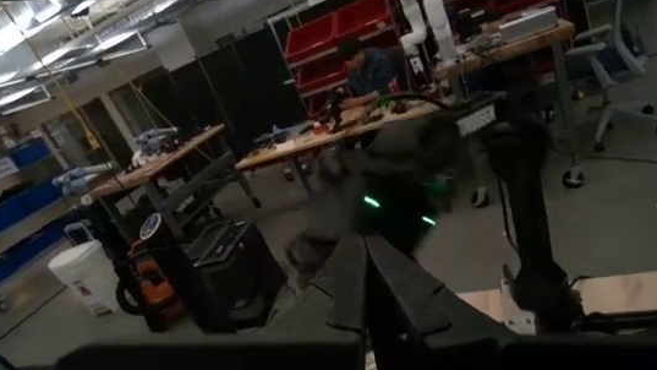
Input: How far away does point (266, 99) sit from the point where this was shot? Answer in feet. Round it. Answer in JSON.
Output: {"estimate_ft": 14}
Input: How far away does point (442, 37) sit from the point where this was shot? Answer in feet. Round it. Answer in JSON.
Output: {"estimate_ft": 7}
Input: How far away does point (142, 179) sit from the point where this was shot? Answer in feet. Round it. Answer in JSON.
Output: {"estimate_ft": 11}
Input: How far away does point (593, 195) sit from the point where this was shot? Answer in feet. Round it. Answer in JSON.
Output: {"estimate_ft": 7}
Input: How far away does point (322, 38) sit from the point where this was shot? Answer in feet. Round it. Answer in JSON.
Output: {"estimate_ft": 12}
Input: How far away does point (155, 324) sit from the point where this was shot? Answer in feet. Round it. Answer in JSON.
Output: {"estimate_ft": 9}
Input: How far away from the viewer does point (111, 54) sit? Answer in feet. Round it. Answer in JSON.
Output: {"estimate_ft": 17}
